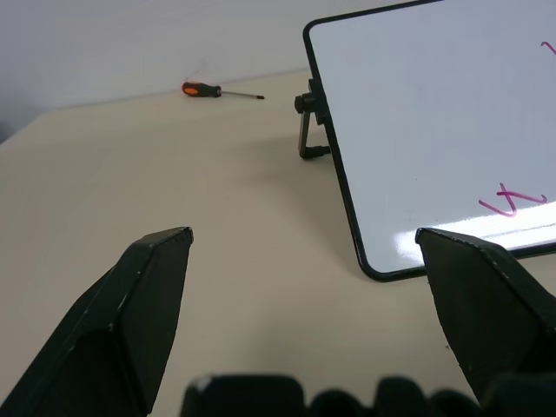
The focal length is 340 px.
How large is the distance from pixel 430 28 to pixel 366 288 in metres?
0.192

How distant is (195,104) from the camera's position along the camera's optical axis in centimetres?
46.8

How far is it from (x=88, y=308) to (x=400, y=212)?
0.578 feet

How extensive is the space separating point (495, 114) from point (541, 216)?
0.070 m

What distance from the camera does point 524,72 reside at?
227mm

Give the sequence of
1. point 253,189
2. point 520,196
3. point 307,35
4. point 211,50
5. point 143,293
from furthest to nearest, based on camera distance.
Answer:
point 211,50, point 253,189, point 307,35, point 520,196, point 143,293

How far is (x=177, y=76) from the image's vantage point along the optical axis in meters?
0.500

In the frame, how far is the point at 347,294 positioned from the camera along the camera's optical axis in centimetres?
19.0

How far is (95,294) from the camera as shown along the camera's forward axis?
0.064 metres

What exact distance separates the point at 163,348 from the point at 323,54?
221 mm

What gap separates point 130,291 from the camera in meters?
0.064

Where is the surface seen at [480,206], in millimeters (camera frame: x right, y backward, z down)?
(119, -200, -2)

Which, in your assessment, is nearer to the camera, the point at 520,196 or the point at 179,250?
the point at 179,250

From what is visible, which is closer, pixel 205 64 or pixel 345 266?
pixel 345 266

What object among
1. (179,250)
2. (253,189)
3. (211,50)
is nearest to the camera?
(179,250)

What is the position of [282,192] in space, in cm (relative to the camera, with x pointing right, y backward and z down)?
(0.4, -27.5, -1.4)

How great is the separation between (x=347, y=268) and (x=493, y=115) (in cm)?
13.6

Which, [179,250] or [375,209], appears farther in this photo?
[375,209]

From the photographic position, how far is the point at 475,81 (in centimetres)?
22.7

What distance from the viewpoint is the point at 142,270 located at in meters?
0.069

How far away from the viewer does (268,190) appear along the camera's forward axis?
0.280 metres

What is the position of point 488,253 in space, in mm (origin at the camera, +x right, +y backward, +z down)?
(46, -74, 9)
